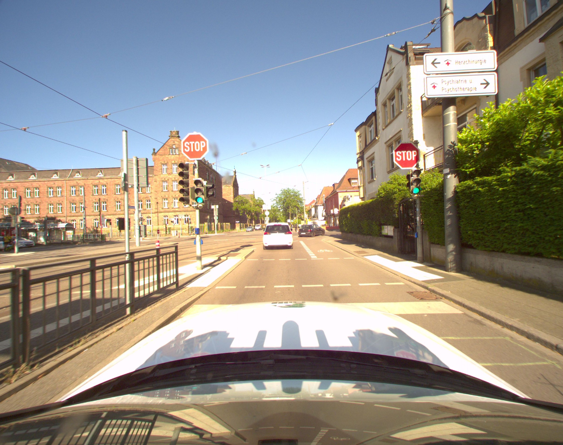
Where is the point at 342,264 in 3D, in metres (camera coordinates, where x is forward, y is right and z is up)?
(7.59, 2.07, -1.55)

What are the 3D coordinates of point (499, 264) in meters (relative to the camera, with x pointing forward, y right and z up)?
(4.70, 4.78, -0.96)

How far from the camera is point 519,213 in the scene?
412 centimetres

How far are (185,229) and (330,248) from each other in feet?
130

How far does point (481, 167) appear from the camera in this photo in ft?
19.0

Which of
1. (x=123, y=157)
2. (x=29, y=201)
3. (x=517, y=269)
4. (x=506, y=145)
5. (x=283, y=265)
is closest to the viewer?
(x=123, y=157)

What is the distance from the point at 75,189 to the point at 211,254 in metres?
58.4

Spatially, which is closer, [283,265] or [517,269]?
[517,269]

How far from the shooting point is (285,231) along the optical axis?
12.0m

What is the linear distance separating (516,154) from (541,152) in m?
0.59

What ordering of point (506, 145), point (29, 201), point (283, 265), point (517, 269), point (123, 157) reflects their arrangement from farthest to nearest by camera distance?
point (29, 201)
point (283, 265)
point (506, 145)
point (517, 269)
point (123, 157)

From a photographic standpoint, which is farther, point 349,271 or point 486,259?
point 349,271

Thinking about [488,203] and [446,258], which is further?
[446,258]

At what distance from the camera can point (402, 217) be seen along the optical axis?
899cm

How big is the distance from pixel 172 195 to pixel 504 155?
2035 inches

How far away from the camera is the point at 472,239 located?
5.22 metres

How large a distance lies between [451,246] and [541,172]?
2490mm

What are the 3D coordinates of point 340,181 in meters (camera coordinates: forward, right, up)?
(47.46, 12.49, 8.85)

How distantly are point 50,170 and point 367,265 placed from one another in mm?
72289

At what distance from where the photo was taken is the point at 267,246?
12.5 metres

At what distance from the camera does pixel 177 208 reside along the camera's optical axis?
1840 inches

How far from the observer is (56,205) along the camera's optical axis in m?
48.1

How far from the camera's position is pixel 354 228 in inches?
560
